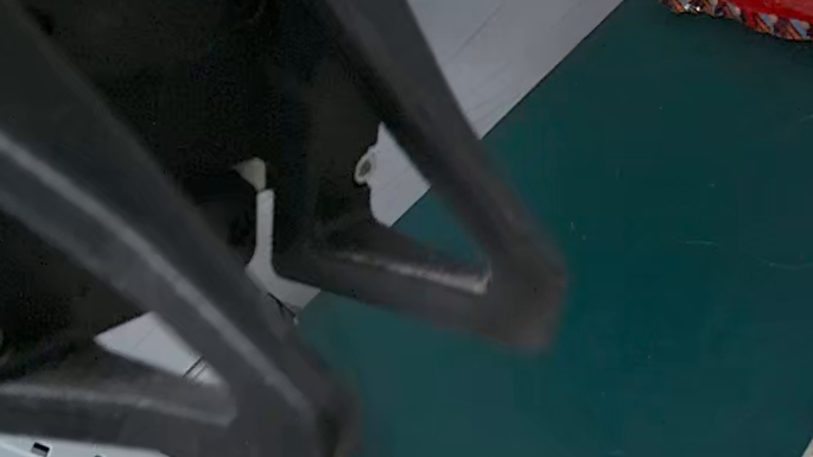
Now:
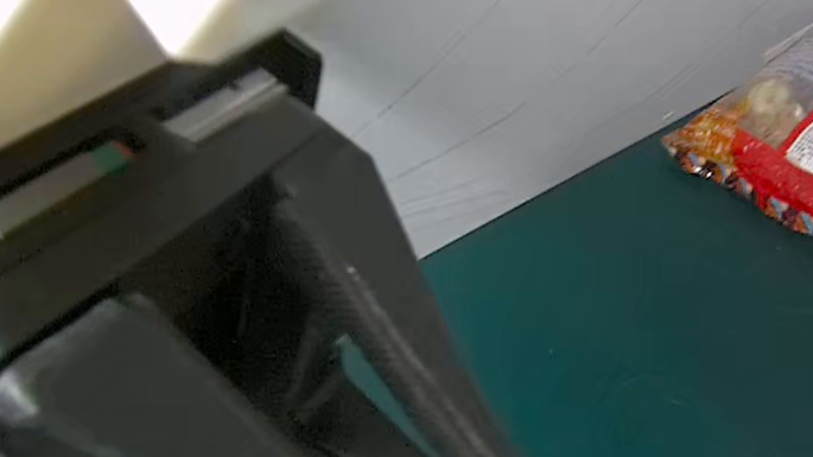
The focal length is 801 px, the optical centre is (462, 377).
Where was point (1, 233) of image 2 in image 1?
moved
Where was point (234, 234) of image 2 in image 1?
moved
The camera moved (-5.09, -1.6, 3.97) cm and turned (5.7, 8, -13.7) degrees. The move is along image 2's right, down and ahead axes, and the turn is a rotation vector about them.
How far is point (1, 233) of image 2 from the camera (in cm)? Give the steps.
Match in image 1: it moved, so can't triangulate
Depth ≈ 11.3 cm
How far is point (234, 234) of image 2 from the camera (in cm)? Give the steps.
Match in image 1: it moved, so can't triangulate
Depth ≈ 12.6 cm
